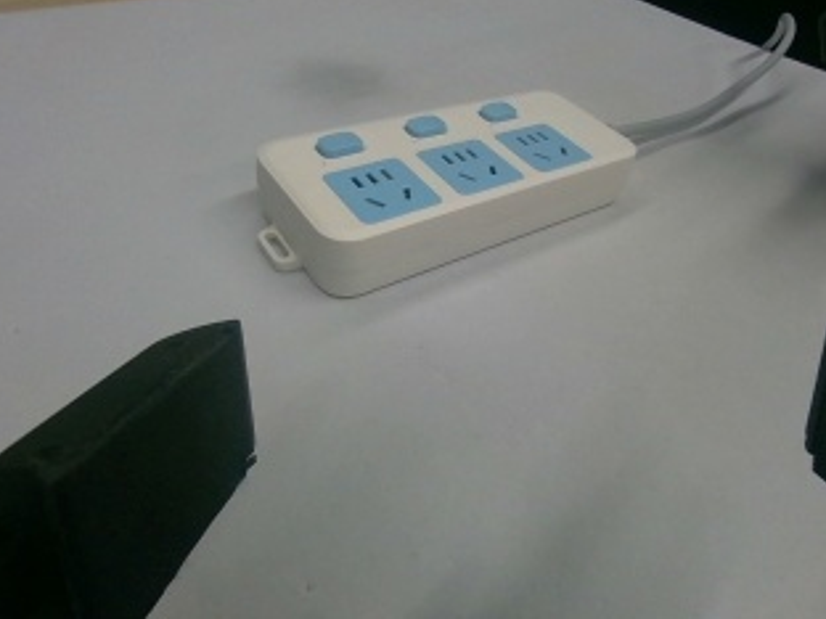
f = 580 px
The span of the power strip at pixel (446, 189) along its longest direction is 7 inches.
